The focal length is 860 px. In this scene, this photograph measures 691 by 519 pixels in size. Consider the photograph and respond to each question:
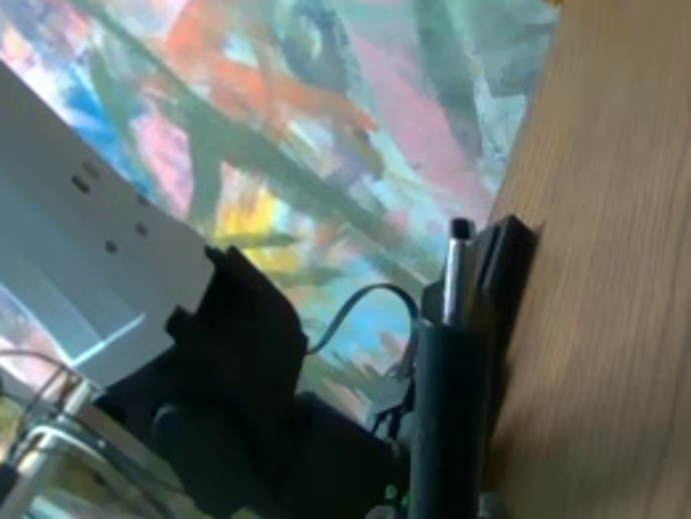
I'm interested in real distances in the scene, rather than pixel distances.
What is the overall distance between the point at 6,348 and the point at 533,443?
157.1 cm

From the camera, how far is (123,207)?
349 millimetres

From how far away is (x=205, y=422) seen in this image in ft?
1.171

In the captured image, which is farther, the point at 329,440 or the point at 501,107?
the point at 501,107

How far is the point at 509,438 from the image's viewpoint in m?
0.419

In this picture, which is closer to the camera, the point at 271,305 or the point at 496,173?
the point at 271,305

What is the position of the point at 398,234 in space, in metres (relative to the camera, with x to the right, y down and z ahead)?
(0.072, -0.033, 1.132)

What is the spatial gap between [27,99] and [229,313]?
0.380 feet

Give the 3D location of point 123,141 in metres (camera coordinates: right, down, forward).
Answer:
(-0.302, -0.162, 1.203)

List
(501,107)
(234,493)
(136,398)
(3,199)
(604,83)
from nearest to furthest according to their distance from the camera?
(3,199)
(136,398)
(234,493)
(604,83)
(501,107)

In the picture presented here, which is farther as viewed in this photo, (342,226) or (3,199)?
(342,226)

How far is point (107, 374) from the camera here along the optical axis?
1.131ft

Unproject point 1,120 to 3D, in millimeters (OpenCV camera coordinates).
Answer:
(-123, -50, 318)

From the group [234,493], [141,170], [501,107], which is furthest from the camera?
[141,170]

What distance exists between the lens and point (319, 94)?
1.011 metres

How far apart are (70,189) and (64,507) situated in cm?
236.6

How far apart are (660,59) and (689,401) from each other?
0.288 meters

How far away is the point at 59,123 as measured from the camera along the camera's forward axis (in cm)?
34.2

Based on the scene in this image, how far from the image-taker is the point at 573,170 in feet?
1.796

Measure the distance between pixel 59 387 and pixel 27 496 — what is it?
25.3 cm

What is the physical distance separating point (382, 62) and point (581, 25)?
0.283 meters

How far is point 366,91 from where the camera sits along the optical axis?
98.1 centimetres

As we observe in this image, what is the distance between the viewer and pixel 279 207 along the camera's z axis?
118.7 centimetres
